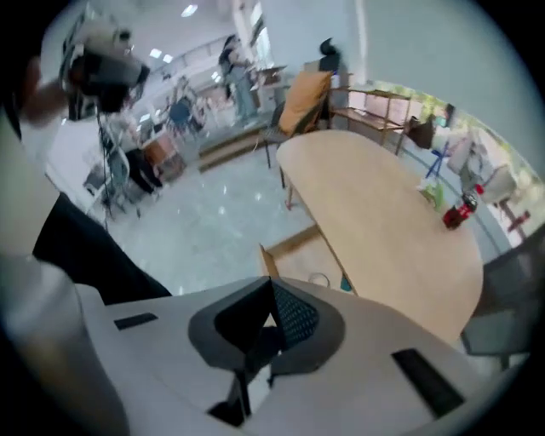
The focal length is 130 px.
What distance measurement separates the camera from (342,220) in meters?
0.32

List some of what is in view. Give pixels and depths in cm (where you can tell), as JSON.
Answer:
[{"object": "bottle", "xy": [464, 211]}, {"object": "drawer", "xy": [306, 248], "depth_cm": 41.6}]

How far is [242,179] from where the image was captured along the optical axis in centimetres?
132.6

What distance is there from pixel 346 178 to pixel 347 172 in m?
0.04

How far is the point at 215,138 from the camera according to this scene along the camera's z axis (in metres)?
1.93

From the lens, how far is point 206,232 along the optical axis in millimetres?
1001

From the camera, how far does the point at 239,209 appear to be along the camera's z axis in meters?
1.07

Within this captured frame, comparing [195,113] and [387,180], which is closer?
[387,180]

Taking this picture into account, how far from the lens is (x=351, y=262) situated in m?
0.25

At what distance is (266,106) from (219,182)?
6.105ft

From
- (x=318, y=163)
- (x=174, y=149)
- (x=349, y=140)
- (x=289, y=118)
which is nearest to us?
(x=318, y=163)

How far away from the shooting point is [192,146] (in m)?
2.08

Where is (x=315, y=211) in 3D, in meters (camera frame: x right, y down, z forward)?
(0.122, -0.007, 0.353)

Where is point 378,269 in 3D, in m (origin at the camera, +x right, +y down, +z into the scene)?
(0.235, 0.123, 0.224)

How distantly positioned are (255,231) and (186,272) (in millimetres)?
635

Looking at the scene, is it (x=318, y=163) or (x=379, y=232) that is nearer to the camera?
(x=379, y=232)

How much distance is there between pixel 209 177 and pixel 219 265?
1.20 metres

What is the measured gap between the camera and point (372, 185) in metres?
0.36
